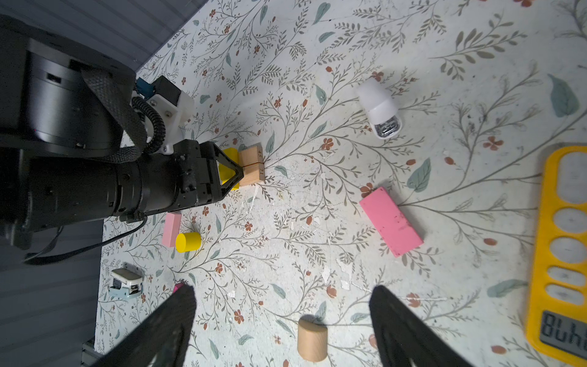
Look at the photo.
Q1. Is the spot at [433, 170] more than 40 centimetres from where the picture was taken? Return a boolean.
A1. false

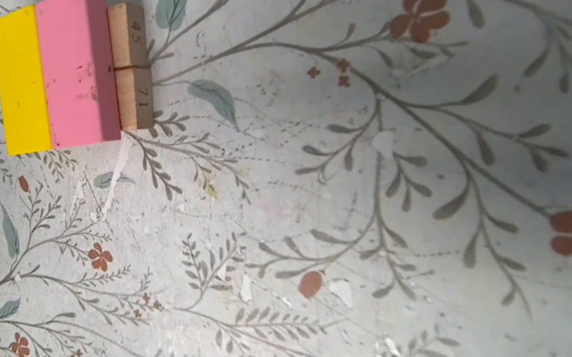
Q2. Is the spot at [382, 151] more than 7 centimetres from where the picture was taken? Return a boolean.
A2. true

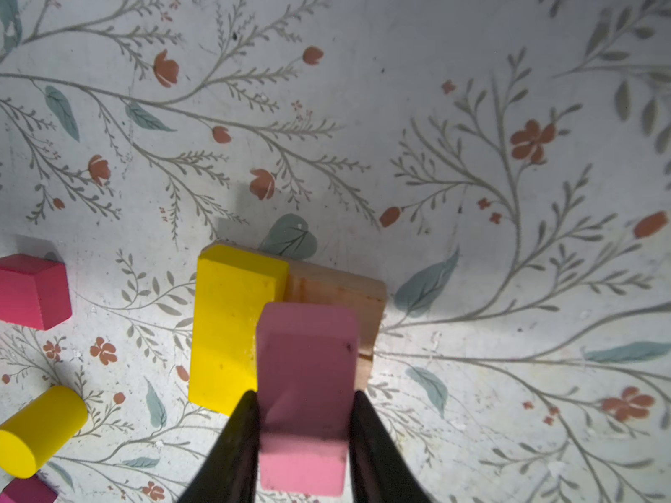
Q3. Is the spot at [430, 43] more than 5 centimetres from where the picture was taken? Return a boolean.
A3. true

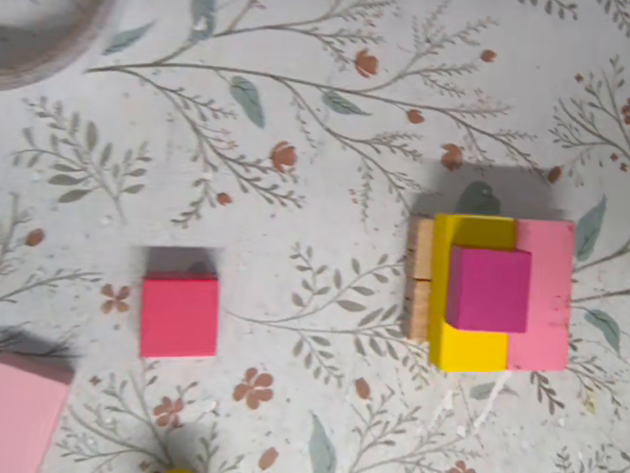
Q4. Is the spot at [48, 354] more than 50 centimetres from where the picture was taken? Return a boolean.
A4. false

